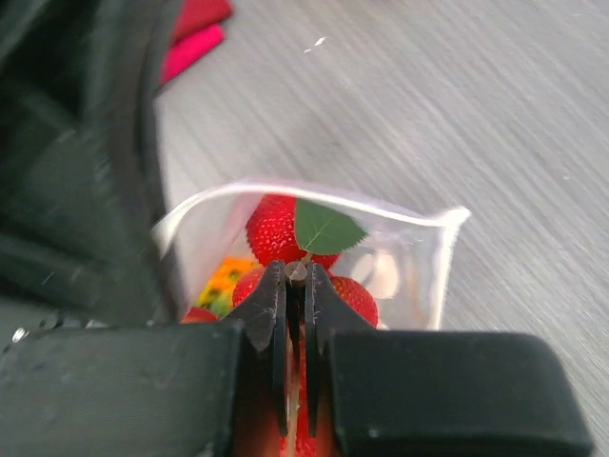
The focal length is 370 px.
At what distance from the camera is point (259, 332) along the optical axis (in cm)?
7.9

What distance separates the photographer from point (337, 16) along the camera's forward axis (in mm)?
413

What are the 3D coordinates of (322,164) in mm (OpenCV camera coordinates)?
(17, -66, 385)

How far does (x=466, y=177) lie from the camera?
37.8 cm

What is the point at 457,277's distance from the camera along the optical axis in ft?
1.186

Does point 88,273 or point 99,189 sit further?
point 88,273

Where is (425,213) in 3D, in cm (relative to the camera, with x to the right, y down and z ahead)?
(12.0, -1.4, 37.3)

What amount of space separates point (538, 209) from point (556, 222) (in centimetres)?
2.1

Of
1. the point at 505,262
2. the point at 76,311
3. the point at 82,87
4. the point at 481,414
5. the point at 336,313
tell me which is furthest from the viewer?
the point at 505,262

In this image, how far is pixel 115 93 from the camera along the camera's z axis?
0.230 ft

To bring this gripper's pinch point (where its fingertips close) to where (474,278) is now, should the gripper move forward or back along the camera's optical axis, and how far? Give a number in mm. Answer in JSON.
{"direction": "forward", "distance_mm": 211}

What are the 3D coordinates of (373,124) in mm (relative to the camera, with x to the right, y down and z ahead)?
(71, -109, 391)

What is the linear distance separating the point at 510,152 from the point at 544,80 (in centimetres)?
9.1

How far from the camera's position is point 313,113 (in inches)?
15.54

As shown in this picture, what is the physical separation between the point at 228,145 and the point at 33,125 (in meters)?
0.327

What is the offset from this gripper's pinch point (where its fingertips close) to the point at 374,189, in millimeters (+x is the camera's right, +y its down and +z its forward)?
(72, -57, 229)

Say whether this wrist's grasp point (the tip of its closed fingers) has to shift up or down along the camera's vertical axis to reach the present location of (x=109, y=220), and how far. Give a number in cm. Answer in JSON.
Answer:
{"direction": "up", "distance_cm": 2.0}

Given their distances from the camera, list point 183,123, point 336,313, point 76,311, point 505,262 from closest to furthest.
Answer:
point 336,313, point 76,311, point 505,262, point 183,123

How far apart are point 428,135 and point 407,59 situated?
89mm

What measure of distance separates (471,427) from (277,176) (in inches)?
14.32

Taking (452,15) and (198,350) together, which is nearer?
(198,350)

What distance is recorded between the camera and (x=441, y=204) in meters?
0.374

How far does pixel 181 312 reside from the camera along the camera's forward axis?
13.4 cm

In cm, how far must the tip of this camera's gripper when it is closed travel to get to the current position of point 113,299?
6.7

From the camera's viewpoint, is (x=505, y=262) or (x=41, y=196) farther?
(x=505, y=262)

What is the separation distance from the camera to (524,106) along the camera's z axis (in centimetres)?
38.8

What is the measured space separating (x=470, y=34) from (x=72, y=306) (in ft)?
1.478
